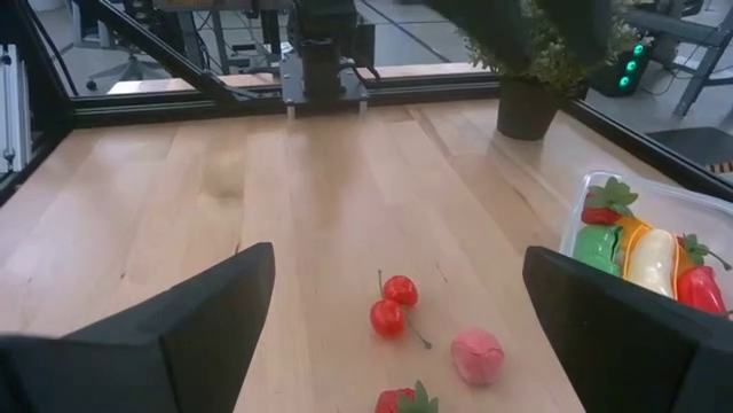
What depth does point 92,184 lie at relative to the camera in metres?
0.409

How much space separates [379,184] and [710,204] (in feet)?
0.944

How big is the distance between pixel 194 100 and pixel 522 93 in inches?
18.09

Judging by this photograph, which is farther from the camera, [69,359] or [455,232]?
[455,232]

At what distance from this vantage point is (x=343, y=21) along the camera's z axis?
19.19 inches

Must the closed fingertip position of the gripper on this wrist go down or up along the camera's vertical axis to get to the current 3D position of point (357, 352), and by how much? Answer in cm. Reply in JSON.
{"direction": "down", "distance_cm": 8.0}

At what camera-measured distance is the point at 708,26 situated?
9.393 feet

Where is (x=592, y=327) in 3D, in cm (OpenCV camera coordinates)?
(4.9, 2.6, 7.9)

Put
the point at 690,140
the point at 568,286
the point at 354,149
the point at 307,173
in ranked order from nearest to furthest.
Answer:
the point at 568,286 → the point at 307,173 → the point at 354,149 → the point at 690,140

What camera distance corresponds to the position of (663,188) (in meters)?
0.310

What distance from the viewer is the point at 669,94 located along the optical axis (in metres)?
3.097

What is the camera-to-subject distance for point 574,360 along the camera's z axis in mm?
85

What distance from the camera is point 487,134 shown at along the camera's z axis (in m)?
0.515

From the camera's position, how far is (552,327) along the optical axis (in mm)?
93

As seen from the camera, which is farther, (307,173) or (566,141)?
(566,141)

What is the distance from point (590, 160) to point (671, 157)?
9.2 cm

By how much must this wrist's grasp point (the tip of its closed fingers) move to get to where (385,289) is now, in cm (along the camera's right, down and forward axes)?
(0.4, 4.3, 16.5)

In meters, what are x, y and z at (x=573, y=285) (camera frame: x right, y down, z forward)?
(0.048, 0.018, 0.084)

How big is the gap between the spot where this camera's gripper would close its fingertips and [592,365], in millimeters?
51

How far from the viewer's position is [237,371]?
0.272 ft

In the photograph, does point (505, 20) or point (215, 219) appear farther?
point (215, 219)

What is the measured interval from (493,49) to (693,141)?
3.114 m

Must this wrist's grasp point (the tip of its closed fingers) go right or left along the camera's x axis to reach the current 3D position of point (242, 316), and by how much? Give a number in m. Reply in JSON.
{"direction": "left", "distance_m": 0.038}

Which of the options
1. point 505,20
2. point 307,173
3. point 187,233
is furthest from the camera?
point 307,173

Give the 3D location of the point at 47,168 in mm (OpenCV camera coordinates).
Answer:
(-375, -44, 435)

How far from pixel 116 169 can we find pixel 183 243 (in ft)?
0.591

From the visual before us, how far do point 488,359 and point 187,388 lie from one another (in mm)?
204
